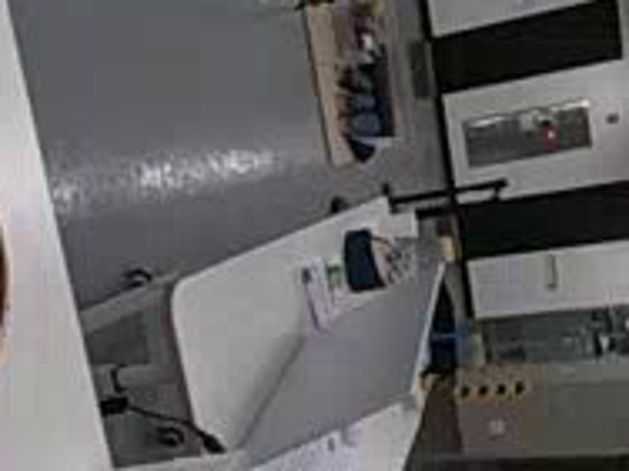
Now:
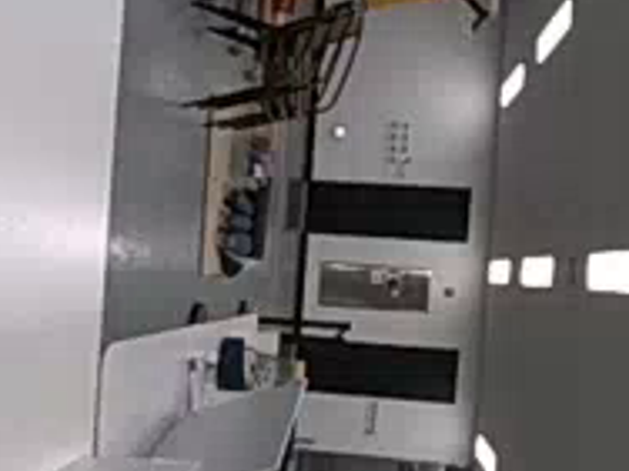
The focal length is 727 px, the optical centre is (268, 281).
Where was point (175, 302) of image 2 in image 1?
[311, 202]
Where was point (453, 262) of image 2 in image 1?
[610, 83]
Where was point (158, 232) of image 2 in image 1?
[276, 134]
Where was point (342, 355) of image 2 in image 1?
[505, 214]
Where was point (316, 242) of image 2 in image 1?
[452, 101]
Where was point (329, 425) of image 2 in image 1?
[508, 289]
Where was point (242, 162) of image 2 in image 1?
[348, 35]
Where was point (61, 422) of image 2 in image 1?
[27, 440]
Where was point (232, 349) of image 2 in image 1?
[356, 244]
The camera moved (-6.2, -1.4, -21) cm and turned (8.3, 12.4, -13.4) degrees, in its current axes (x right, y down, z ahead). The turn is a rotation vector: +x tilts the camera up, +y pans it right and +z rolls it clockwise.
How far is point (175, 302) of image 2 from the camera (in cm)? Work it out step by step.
Same point in image 1: (311, 202)
Lens distortion: small
Corrected for the turn = (311, 202) rotated by (-8.3, -12.4, 13.4) degrees = (159, 301)
Disparity in x = 159 - 175 = -16 px
Pixels from centre = 159 - 268 = -109 px
Depth = (focal length × move right - pixels from centre × move ahead) / disparity = (727 × (-6.2) - (-109) × (-21)) / (-16) = (-4507.4 - 2289) / (-16) = -6796.4 / (-16) = 424.8 cm
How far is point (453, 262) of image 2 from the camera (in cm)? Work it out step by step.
Same point in image 1: (610, 83)
Lens distortion: small
Corrected for the turn = (610, 83) rotated by (-8.3, -12.4, 13.4) degrees = (450, 261)
Disparity in x = 450 - 453 = -3 px, too small to triangulate
Depth ≈ 1004.1 cm
